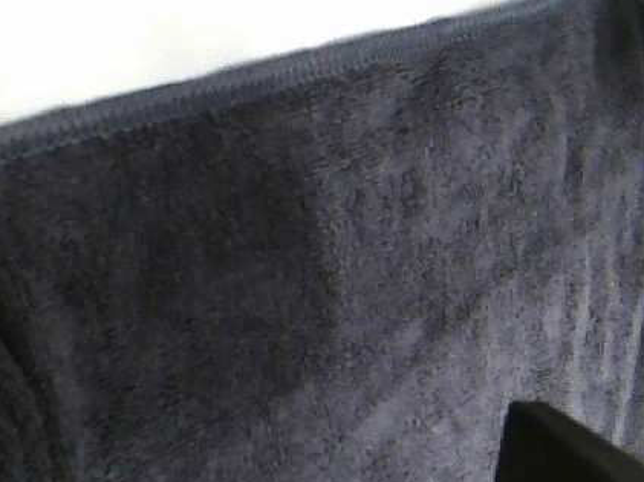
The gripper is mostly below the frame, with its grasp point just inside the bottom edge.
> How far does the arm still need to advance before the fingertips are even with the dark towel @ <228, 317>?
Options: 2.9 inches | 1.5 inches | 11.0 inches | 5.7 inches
1.5 inches
